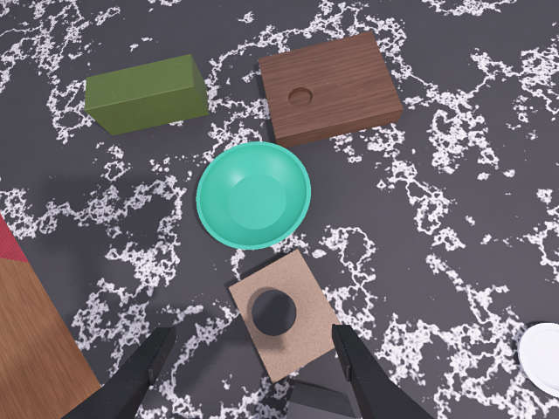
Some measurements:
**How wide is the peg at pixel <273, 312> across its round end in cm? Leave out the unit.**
3.3

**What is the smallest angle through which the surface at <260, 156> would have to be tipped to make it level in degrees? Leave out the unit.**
46

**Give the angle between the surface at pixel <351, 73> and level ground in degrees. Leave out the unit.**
0

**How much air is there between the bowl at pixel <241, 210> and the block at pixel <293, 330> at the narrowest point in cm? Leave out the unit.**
1.3

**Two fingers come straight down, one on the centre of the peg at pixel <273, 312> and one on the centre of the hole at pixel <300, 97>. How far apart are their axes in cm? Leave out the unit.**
20.8

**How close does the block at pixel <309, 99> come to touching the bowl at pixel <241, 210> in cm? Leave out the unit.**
1.0

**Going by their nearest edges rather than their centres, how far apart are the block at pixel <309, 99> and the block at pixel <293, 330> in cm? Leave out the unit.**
11.1

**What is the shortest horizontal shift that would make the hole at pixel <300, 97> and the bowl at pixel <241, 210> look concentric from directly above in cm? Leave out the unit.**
11.3

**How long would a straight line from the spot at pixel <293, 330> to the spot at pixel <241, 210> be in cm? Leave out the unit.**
11.9

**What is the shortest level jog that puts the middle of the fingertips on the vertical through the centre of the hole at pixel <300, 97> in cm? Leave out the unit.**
21.8

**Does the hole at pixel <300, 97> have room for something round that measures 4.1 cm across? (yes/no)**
no

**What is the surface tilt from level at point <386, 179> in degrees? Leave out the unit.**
0

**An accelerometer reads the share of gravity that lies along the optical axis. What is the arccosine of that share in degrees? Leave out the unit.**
20

